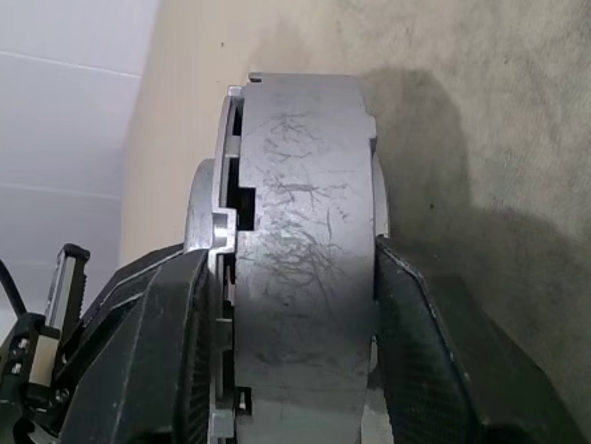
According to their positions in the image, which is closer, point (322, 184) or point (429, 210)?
point (322, 184)

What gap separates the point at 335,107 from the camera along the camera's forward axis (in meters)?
0.106

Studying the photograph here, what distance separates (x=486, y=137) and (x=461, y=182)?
11 millimetres

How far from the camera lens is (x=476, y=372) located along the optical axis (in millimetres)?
65

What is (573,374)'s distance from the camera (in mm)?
88

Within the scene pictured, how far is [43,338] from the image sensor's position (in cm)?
18.1

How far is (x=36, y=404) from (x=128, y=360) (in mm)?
131

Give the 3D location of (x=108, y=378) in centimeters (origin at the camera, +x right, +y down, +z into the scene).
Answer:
(-2.4, 2.0, 6.4)

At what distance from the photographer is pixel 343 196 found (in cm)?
9.4

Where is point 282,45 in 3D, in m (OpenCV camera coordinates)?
(-0.006, -0.075, 0.222)

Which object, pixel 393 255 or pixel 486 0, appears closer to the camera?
pixel 393 255

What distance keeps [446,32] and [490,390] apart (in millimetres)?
89

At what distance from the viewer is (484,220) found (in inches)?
4.27

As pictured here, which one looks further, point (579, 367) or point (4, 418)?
point (4, 418)

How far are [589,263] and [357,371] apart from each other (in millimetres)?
41

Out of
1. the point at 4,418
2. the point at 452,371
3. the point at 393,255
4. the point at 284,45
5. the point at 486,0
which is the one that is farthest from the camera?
the point at 284,45

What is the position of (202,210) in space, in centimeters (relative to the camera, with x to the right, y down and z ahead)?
(-1.9, -0.2, 10.3)

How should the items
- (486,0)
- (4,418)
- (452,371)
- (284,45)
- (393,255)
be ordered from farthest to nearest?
1. (284,45)
2. (4,418)
3. (486,0)
4. (393,255)
5. (452,371)

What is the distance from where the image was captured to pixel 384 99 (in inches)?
5.77

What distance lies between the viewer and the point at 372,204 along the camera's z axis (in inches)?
3.70

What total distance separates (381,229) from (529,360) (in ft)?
0.115

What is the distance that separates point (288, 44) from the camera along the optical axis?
21.4cm
